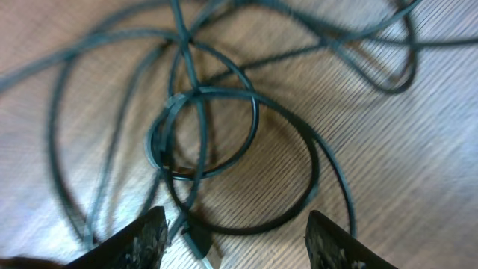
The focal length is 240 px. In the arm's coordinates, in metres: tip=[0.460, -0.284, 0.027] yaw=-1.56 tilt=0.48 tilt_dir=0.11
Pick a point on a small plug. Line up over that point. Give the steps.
Small plug: at (196, 238)
Where the gripper would land: (241, 198)
Gap right in the image ≈ -0.023 m
Gap up in the image ≈ -0.021 m
Image right, in the arm's axes = (cos(yaw), sin(yaw)) = (cos(-1.56), sin(-1.56)) = (0.011, -1.000)
Image up, in the arm's axes = (-sin(yaw), cos(yaw)) = (1.000, 0.011)
Move = gap right × image right + gap up × image up = -0.023 × (0.011, -1.000) + (-0.021) × (1.000, 0.011) = (-0.021, 0.023) m
Goal = tip + move = (0.460, -0.284) + (-0.021, 0.023) = (0.439, -0.261) m
Distance to move = √((-0.021)² + 0.023²) = 0.031 m
Lined up before the move (within 0.02 m)? 0.031 ≥ 0.02, so no
